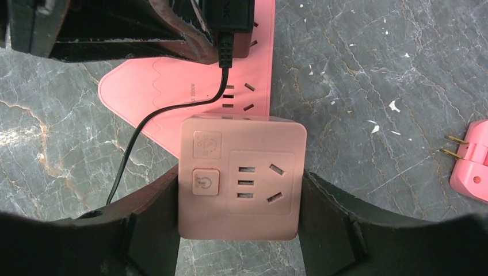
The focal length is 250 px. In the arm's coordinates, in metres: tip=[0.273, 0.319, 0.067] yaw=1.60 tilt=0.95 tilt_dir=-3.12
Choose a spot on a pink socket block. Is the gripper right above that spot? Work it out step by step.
Pink socket block: at (243, 155)
Where the gripper would land: (240, 166)
Gap right in the picture ≈ 0.001 m
Gap up in the picture ≈ 0.007 m
Picture right, in the arm's axes = (cos(yaw), sin(yaw)) = (cos(1.60), sin(1.60)) = (-0.029, 1.000)
Picture up, in the arm's axes = (-sin(yaw), cos(yaw)) = (-1.000, -0.029)
Move = gap right · picture right + gap up · picture up = 0.001 · (-0.029, 1.000) + 0.007 · (-1.000, -0.029) = (-0.007, 0.001) m
Goal = tip + move = (0.273, 0.319) + (-0.007, 0.001) = (0.266, 0.320) m
Length of the move = √((-0.007)² + 0.001²) = 0.007 m
Lined up (within 0.02 m)? 0.007 < 0.02, so yes
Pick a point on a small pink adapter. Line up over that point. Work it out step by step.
Small pink adapter: at (468, 181)
Where the gripper would land: (240, 166)
Gap right in the picture ≈ 0.177 m
Gap up in the picture ≈ -0.013 m
Picture right, in the arm's axes = (cos(yaw), sin(yaw)) = (cos(1.60), sin(1.60)) = (-0.029, 1.000)
Picture up, in the arm's axes = (-sin(yaw), cos(yaw)) = (-1.000, -0.029)
Move = gap right · picture right + gap up · picture up = 0.177 · (-0.029, 1.000) + (-0.013) · (-1.000, -0.029) = (0.008, 0.177) m
Goal = tip + move = (0.273, 0.319) + (0.008, 0.177) = (0.281, 0.496) m
Length of the move = √(0.008² + 0.177²) = 0.177 m
Lined up already (within 0.02 m)? 0.177 ≥ 0.02, so no
